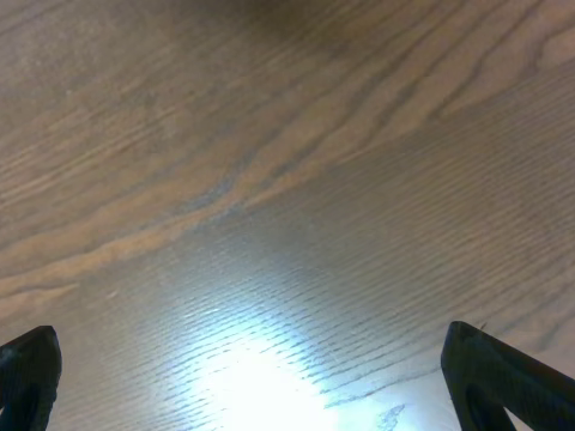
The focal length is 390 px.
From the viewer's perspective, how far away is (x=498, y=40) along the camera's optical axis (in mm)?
273

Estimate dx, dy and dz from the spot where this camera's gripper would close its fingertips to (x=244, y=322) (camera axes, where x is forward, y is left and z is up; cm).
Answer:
(19.4, 2.2, -4.6)

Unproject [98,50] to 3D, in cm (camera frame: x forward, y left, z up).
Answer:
(27.0, 13.8, 12.1)

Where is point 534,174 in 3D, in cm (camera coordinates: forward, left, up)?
(28.1, -16.7, 2.8)

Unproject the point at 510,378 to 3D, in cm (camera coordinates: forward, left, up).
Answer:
(7.6, -4.1, -3.0)

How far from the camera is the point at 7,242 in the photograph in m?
0.281

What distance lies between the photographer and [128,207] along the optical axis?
0.919 feet

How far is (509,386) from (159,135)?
25.7 centimetres

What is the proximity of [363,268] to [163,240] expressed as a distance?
148 mm

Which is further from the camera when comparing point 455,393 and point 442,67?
point 442,67

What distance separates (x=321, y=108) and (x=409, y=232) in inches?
4.22

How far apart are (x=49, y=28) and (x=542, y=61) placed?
13.61 inches

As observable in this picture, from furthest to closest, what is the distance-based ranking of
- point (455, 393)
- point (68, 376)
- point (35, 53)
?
point (68, 376) → point (35, 53) → point (455, 393)

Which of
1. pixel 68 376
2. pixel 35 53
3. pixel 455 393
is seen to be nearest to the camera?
pixel 455 393

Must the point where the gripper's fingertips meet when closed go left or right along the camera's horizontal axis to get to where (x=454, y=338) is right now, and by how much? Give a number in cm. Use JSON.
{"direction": "right", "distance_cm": 4.9}

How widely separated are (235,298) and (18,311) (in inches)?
6.87

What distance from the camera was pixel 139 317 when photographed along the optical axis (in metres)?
0.288

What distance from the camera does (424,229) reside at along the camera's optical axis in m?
0.284

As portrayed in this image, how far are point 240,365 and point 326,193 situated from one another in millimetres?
144

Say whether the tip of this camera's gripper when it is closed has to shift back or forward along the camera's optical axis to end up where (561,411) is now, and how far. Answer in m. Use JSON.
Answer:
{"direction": "back", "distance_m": 0.029}

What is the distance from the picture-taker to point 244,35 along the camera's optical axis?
271 millimetres

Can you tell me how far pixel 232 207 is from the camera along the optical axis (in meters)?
0.281

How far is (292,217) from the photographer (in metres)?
0.282

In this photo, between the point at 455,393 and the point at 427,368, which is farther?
the point at 427,368

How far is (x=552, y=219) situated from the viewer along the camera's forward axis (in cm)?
28.4

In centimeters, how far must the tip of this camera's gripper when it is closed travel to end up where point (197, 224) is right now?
19.8

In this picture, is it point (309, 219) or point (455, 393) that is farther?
point (309, 219)
